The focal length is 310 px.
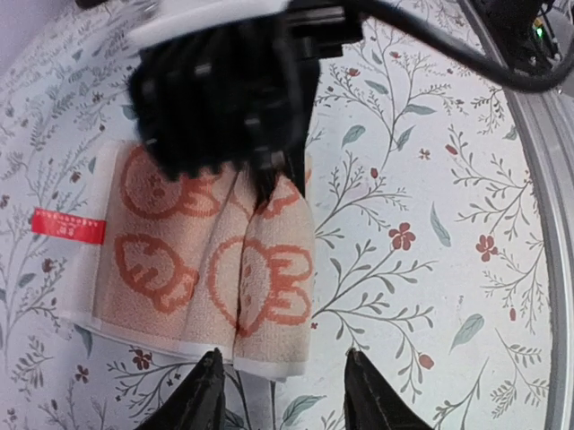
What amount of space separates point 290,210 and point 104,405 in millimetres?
168

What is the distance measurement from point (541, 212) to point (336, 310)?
0.591 feet

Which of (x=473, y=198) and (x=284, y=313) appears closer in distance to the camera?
(x=284, y=313)

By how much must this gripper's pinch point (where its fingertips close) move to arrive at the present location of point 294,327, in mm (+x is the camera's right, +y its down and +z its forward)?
(4, 0, 35)

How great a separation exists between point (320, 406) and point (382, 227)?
0.369ft

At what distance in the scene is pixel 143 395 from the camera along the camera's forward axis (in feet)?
0.48

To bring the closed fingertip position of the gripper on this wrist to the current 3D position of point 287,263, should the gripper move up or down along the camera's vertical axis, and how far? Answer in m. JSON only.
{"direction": "up", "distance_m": 0.027}

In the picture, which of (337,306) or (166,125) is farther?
(337,306)

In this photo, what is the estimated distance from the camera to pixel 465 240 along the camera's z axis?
17.7 centimetres

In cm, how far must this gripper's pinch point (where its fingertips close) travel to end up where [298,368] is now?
3.6

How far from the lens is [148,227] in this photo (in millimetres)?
175

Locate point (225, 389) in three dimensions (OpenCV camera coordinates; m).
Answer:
(-0.033, 0.099, 0.148)

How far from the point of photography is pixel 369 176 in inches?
7.90

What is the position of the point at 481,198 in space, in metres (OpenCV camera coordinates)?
(0.141, -0.009, 0.189)

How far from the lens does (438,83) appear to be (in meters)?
0.24

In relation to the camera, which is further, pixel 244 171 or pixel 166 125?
pixel 244 171

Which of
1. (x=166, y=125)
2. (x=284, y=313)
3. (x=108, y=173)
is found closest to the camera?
(x=166, y=125)

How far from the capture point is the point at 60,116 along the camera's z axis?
0.25 meters

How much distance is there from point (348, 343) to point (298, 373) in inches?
1.71

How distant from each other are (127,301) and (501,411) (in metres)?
0.24

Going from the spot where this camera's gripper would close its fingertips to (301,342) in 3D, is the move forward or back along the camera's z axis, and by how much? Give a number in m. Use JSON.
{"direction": "forward", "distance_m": 0.034}

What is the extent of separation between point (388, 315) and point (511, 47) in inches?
13.62

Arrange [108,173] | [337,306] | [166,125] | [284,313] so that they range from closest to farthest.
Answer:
[166,125] < [284,313] < [337,306] < [108,173]

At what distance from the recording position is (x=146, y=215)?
17.7 cm

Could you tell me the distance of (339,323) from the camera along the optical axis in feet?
0.53

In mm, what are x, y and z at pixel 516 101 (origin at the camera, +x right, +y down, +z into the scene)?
(231, -109, 231)

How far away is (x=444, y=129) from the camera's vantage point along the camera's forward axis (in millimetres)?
216
